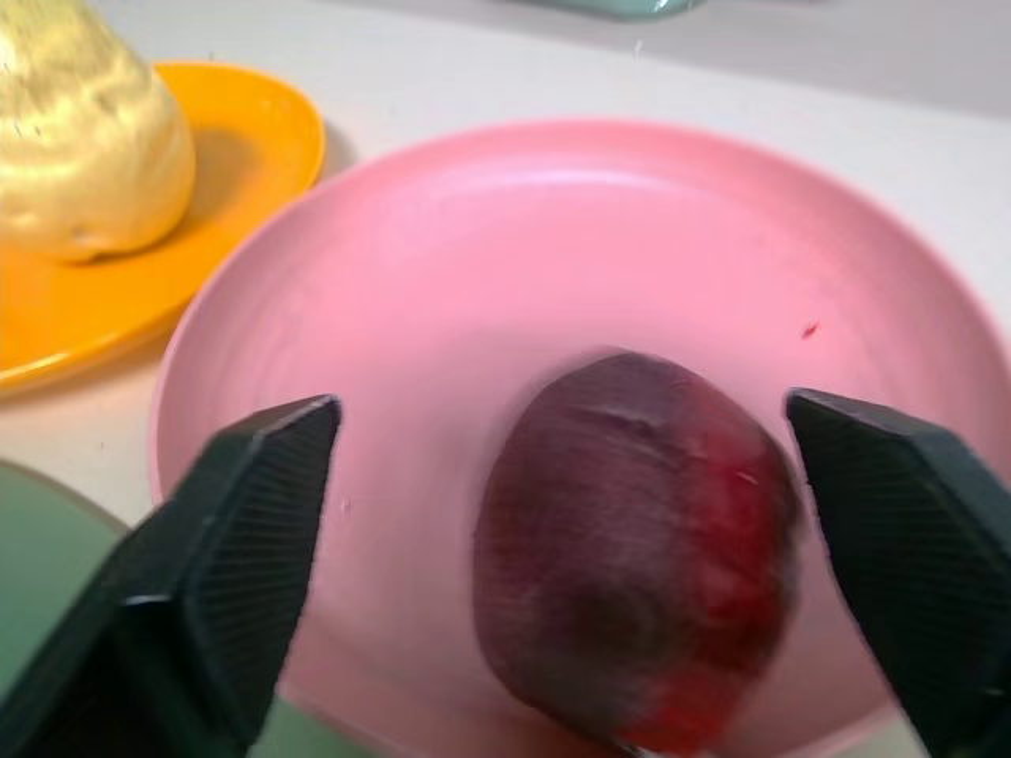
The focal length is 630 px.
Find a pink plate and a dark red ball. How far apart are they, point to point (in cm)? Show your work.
Pink plate: pixel (395, 255), depth ≈ 19.8 cm
Dark red ball: pixel (642, 544), depth ≈ 8.7 cm
Difference in the image plane ≈ 8.2 cm
Depth difference = 19.8 - 8.7 = 11.1 cm
Total distance = √(difference in the image plane² + depth difference²) = √(8.2² + 11.1²) = 13.8 cm
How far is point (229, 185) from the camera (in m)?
0.232
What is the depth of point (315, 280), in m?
0.187
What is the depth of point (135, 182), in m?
0.185
